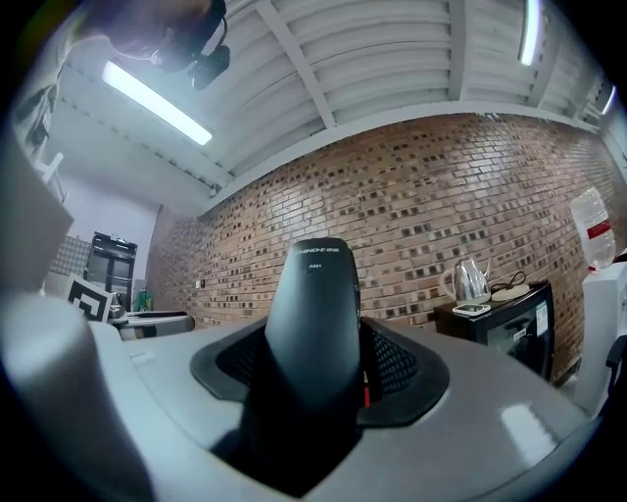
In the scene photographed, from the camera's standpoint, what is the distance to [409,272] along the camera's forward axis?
708 millimetres

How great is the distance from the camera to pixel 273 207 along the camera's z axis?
122.3 centimetres

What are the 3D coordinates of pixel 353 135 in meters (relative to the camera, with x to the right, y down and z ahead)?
(0.322, -0.982, 1.075)

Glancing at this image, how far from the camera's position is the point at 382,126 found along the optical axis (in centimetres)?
98.2

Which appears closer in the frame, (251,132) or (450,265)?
(450,265)

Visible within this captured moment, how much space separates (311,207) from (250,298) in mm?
853

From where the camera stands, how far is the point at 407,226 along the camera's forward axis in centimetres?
76.5

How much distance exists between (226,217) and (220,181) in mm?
608

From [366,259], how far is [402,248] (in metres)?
0.206

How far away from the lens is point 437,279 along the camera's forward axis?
0.638 meters

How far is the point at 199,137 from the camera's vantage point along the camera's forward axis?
2.830ft

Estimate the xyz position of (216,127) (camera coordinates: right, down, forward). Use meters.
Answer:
(-1.042, -1.274, 1.113)

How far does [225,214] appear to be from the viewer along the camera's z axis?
1.536 metres

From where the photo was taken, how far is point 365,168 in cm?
95.4

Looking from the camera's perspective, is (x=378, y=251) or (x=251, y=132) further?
(x=251, y=132)

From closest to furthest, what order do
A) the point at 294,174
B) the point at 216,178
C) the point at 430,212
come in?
the point at 430,212
the point at 294,174
the point at 216,178

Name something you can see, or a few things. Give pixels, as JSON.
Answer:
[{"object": "black telephone handset", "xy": [314, 313]}]

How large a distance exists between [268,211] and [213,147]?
1158 millimetres
